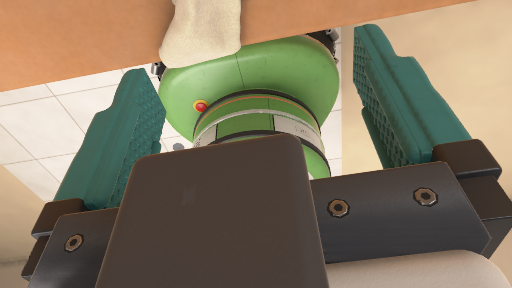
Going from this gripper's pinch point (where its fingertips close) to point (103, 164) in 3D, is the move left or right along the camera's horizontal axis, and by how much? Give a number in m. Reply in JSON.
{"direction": "left", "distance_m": 0.049}

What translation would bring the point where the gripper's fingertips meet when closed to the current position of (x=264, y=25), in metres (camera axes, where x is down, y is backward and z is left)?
(-0.076, -0.147, -0.010)

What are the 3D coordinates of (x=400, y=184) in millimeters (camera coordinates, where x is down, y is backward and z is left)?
(9, -70, -31)

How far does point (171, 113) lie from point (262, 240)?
977 millimetres

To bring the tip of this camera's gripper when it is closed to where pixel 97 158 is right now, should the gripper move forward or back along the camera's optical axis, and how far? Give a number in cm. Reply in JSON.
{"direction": "back", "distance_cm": 4.5}

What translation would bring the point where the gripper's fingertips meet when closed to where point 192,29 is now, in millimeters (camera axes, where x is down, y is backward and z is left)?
(-61, -113, 50)

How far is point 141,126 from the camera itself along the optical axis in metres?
0.136

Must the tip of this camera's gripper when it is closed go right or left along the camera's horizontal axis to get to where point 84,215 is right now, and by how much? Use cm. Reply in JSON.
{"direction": "left", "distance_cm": 4.1}

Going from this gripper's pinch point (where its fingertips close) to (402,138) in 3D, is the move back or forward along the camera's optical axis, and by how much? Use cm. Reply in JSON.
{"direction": "back", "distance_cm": 6.1}

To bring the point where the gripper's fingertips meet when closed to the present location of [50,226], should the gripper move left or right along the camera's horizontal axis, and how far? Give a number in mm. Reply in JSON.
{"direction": "left", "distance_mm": 56}

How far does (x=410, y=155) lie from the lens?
0.089 meters

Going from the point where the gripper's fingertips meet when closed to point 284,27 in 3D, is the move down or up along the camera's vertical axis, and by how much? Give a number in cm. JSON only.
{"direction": "up", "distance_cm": 7.5}

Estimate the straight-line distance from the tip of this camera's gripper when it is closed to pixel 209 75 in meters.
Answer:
0.760

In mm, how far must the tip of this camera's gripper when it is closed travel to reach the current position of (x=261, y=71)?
747

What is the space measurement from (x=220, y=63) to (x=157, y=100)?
2.406ft

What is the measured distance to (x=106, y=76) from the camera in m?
1.178

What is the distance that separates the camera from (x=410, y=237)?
6.2cm

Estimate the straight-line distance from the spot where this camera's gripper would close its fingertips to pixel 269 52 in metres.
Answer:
0.722

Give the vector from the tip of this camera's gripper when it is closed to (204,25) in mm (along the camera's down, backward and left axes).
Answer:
(-66, -119, 41)

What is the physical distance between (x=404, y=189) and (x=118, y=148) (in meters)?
0.092
